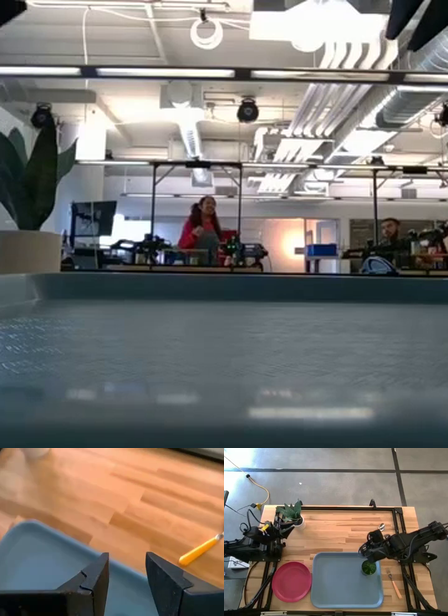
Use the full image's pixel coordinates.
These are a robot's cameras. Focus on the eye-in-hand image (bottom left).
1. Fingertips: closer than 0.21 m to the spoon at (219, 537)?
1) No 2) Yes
1)
